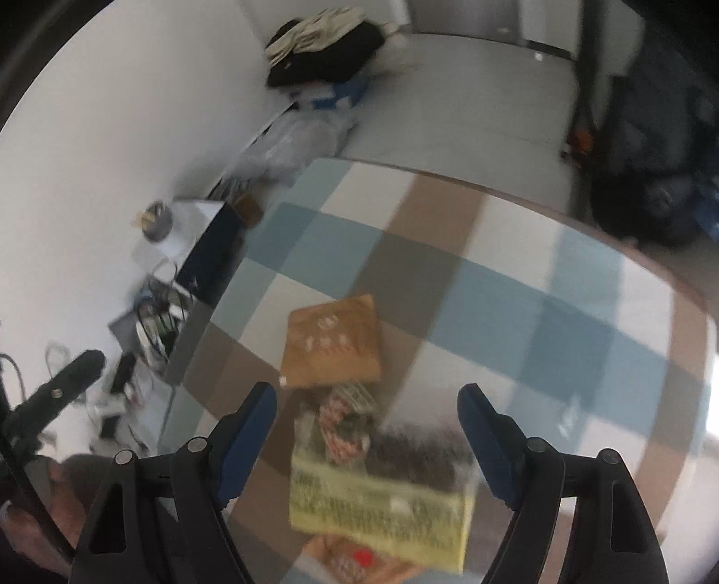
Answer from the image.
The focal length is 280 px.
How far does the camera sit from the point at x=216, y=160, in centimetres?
About 89.1 centimeters

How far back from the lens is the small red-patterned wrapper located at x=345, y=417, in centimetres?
About 14.8 centimeters

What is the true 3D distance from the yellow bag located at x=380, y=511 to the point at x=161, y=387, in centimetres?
About 86.2 centimeters

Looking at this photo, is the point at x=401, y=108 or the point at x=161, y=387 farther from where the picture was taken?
The point at x=401, y=108

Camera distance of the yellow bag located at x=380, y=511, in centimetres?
About 12.5 centimeters

